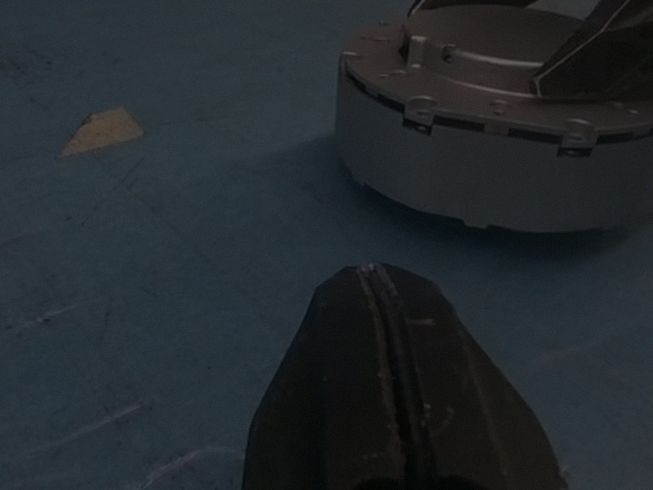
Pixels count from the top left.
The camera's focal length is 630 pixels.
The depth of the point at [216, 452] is 11 cm.
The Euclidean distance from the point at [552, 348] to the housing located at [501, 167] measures 4 cm.
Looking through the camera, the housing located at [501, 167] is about 15 cm away.
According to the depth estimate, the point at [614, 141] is 14 cm from the camera.
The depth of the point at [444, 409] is 7 cm.
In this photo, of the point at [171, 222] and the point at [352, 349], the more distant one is the point at [171, 222].
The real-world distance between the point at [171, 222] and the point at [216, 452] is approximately 7 cm.
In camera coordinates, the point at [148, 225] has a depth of 16 cm.
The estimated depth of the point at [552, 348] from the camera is 14 cm.
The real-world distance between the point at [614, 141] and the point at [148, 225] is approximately 11 cm.
